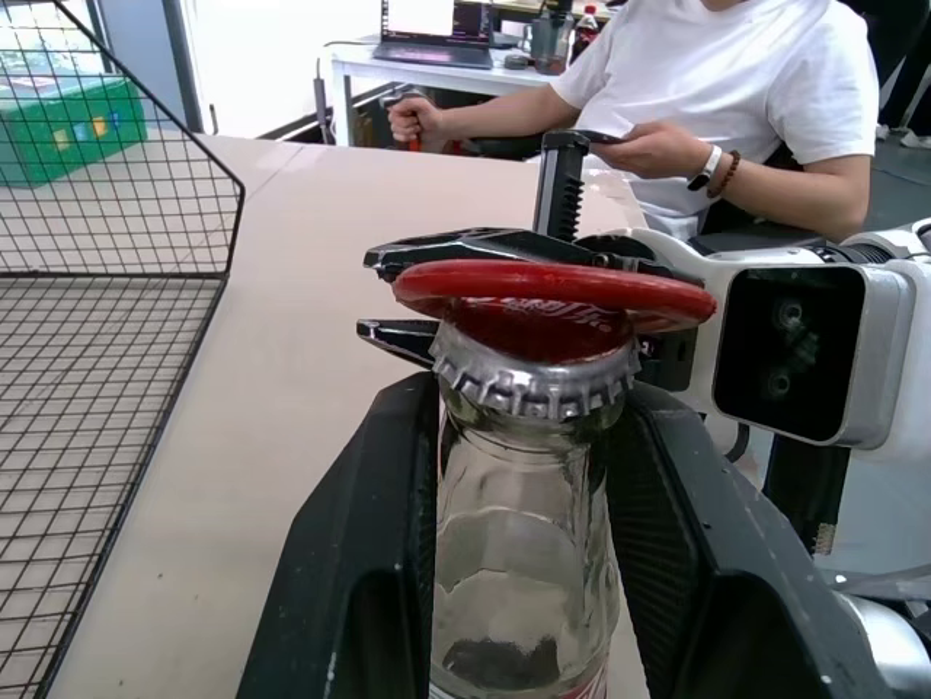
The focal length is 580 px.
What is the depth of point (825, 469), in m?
0.150
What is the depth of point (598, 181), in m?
0.737
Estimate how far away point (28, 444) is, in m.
0.275
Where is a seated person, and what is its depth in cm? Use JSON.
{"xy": [726, 102], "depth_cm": 87.5}
